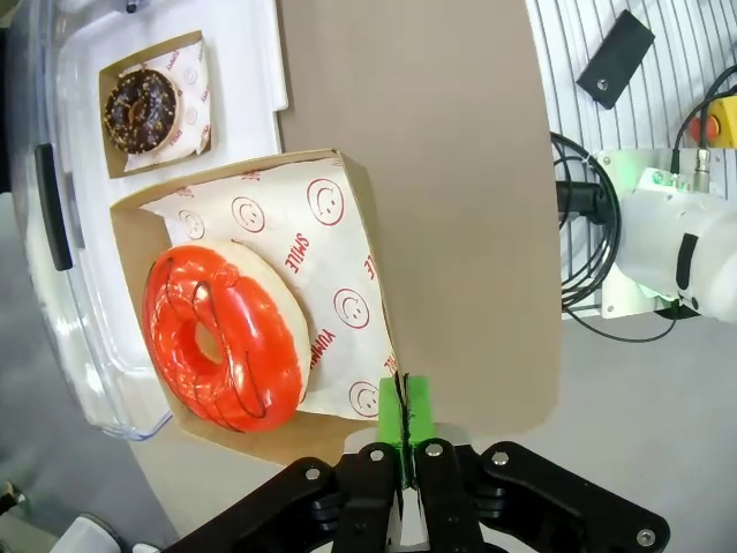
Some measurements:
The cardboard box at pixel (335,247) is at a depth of 17.4 cm.
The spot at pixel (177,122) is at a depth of 38.9 cm.
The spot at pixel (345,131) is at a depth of 38.8 cm.
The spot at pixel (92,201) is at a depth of 43.6 cm.
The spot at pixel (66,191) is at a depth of 41.9 cm.
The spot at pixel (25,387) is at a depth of 177.2 cm.
